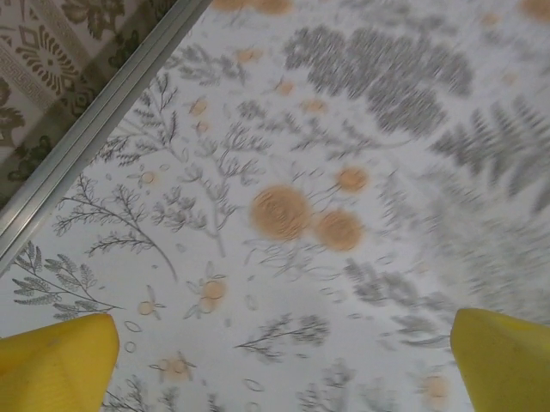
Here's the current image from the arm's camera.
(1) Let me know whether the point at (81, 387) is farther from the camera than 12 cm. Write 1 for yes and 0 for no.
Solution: 0
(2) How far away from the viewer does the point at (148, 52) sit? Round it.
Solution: About 29 cm.
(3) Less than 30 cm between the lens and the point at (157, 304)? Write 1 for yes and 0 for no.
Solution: 1
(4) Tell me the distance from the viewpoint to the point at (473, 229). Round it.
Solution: About 22 cm.
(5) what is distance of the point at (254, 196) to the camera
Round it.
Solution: About 23 cm.
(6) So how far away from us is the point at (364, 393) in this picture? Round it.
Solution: About 19 cm.
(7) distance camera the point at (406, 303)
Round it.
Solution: About 20 cm.
